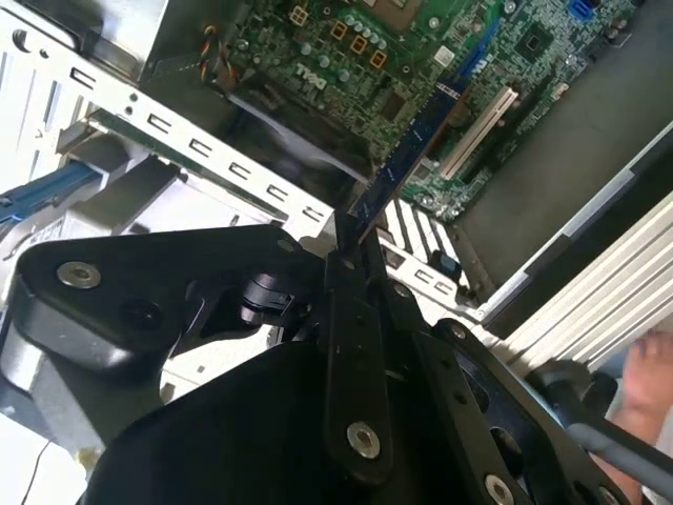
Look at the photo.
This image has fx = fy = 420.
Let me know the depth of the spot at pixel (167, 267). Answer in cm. 8.4
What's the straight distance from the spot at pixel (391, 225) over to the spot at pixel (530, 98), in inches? 6.5
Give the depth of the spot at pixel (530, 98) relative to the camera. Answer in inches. 13.4
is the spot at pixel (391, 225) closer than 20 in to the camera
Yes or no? yes
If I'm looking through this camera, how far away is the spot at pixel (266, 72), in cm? 33.7
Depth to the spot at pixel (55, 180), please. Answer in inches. 12.4
